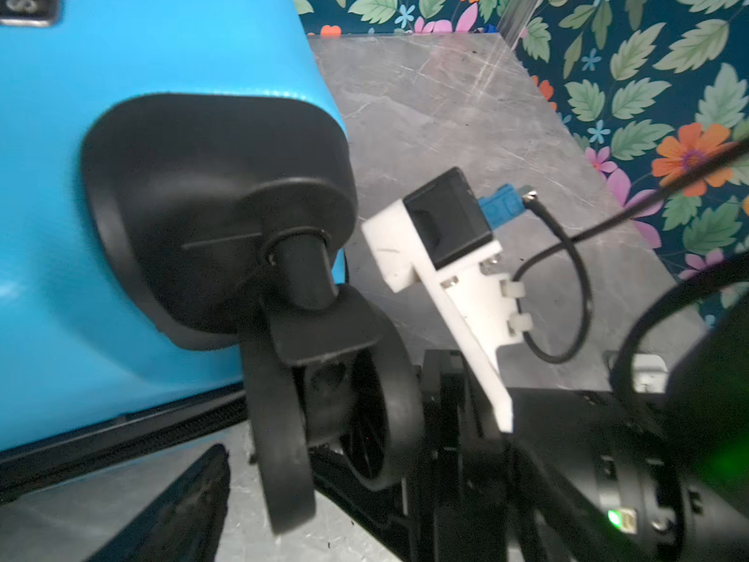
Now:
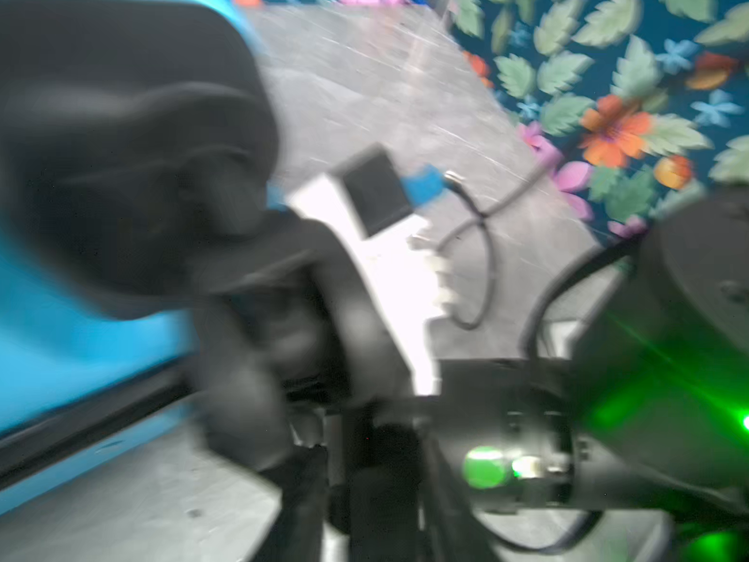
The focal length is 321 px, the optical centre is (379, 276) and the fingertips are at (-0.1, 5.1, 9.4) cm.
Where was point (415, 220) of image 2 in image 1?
[492, 247]
